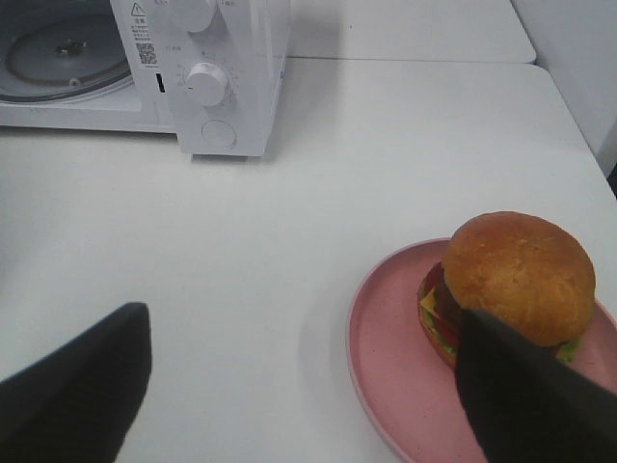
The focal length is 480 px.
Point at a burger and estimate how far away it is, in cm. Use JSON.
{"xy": [516, 275], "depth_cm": 26.4}
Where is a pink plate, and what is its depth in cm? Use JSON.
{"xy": [386, 327], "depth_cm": 36.9}
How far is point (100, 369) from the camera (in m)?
0.090
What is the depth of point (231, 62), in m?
0.442
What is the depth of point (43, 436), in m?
0.071
